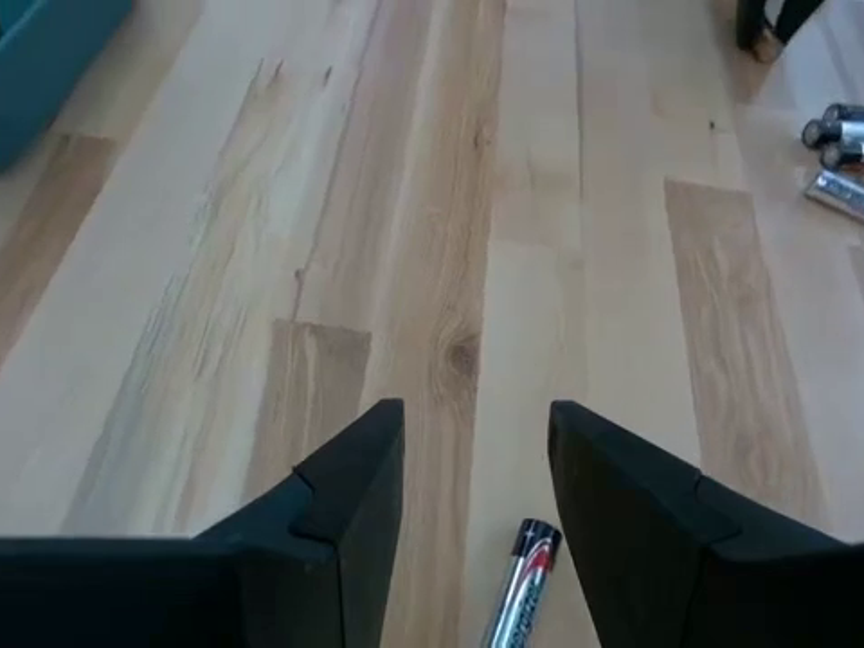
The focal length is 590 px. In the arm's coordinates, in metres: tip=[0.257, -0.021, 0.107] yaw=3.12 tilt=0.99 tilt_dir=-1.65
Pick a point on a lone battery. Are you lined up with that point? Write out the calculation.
Lone battery: pixel (515, 580)
Spot straight below the gripper: (430, 574)
Gap right in the picture ≈ 0.027 m
Gap up in the picture ≈ -0.003 m
Picture right, in the arm's axes = (cos(yaw), sin(yaw)) = (cos(3.12), sin(3.12)) = (-1.000, 0.022)
Picture up, in the arm's axes = (-sin(yaw), cos(yaw)) = (-0.022, -1.000)
Move = gap right × picture right + gap up × picture up = 0.027 × (-1.000, 0.022) + (-0.003) × (-0.022, -1.000) = (-0.027, 0.004) m
New position = tip + move = (0.257, -0.021) + (-0.027, 0.004) = (0.230, -0.017) m
Distance to move = √((-0.027)² + 0.004²) = 0.027 m
Lined up (within 0.02 m)? 0.027 ≥ 0.02, so no
